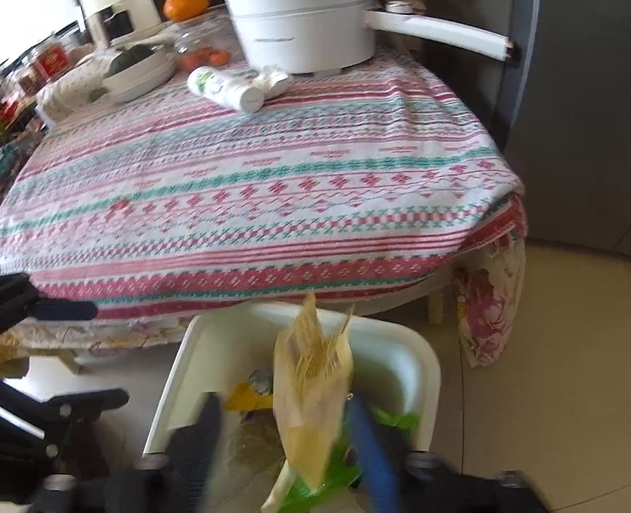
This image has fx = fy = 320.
How far from the camera would you say pixel (x=243, y=387) is?
(A) 600 mm (B) 322 mm
Answer: B
Pixel (x=156, y=336) is how far from the camera?
(A) 306 mm (B) 530 mm
Answer: A
Which has more distance from the camera: pixel (x=111, y=125) or pixel (x=131, y=295)?
(A) pixel (x=111, y=125) (B) pixel (x=131, y=295)
Answer: A
How long would a straight line from pixel (x=243, y=387) to pixel (x=131, y=295) be?
(A) 259 mm (B) 154 mm
Answer: B
